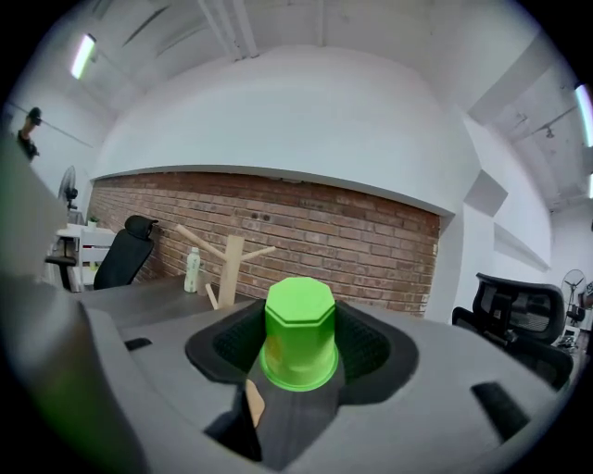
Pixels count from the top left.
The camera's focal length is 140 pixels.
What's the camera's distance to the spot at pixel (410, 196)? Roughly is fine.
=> 57 centimetres
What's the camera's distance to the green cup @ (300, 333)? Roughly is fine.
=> 8 centimetres
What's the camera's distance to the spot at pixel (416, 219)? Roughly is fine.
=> 68 centimetres
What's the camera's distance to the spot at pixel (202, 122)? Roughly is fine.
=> 72 centimetres
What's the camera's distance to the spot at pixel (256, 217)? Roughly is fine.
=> 76 centimetres
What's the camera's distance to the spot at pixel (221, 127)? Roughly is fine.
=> 69 centimetres
